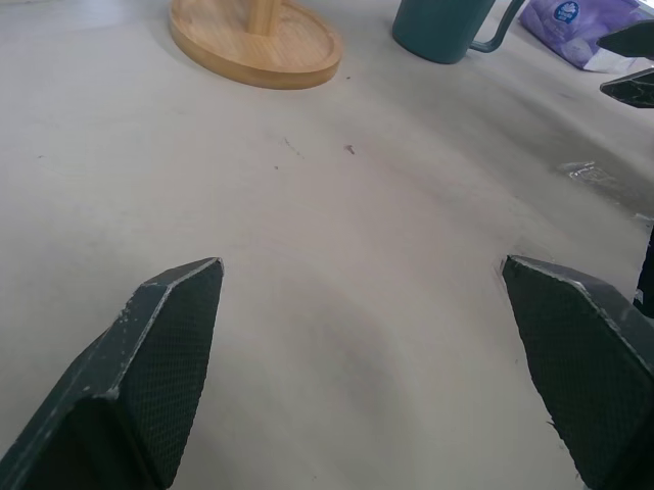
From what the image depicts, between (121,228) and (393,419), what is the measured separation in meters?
0.118

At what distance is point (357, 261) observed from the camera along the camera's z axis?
0.568ft

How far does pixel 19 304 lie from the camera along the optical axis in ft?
0.401

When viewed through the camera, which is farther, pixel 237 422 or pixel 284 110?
pixel 284 110

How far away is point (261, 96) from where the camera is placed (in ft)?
0.783

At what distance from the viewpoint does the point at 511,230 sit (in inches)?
8.68

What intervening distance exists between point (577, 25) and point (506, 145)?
26.7cm

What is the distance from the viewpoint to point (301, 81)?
0.252 metres

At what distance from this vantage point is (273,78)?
0.797 ft

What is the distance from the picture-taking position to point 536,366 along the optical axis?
87mm

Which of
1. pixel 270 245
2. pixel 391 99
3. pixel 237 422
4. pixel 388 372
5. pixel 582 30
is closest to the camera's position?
pixel 237 422

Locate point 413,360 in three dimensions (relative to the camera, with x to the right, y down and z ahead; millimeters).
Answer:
(31, 41, 147)

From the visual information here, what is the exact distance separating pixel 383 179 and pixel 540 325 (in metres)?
0.144

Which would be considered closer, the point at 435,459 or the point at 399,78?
the point at 435,459

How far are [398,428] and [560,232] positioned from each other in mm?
166

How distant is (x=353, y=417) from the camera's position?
12.8cm

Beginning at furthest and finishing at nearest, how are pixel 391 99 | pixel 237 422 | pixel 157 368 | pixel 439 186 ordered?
pixel 391 99
pixel 439 186
pixel 237 422
pixel 157 368

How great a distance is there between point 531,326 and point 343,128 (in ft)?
0.585

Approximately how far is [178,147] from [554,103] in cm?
32.6

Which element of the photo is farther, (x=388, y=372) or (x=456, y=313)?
(x=456, y=313)

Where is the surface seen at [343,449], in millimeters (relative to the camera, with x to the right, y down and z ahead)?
(5, 60, 121)

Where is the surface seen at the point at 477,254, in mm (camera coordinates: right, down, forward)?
(74, 3, 200)

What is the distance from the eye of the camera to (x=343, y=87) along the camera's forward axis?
27.2 cm
